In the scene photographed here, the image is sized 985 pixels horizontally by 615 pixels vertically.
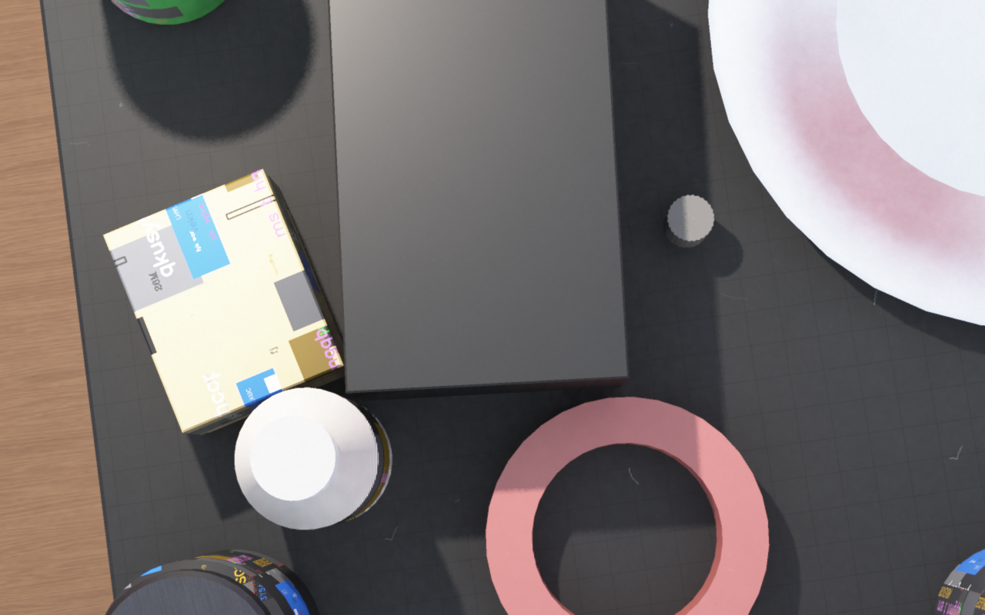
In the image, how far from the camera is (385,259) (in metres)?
0.707

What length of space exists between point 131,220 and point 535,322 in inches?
7.56

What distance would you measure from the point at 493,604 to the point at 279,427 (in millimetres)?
155

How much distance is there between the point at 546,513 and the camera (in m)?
0.773

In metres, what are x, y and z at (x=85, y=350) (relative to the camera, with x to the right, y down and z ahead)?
(-0.170, 0.018, 0.784)

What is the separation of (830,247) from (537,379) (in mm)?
142

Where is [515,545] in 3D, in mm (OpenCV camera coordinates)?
(9, 95, 749)

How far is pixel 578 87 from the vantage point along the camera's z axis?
0.711m

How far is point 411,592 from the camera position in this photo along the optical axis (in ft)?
2.532

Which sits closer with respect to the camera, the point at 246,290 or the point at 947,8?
the point at 246,290

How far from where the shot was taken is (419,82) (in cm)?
71.3

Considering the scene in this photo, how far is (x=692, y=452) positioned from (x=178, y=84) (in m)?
0.264

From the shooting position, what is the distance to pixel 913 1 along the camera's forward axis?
785 mm

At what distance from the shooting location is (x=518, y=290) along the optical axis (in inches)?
27.75

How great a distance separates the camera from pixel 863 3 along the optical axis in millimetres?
785

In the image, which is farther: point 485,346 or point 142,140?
point 142,140

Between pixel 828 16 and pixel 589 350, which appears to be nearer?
pixel 589 350

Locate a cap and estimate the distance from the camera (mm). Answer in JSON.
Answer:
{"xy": [689, 221], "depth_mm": 759}
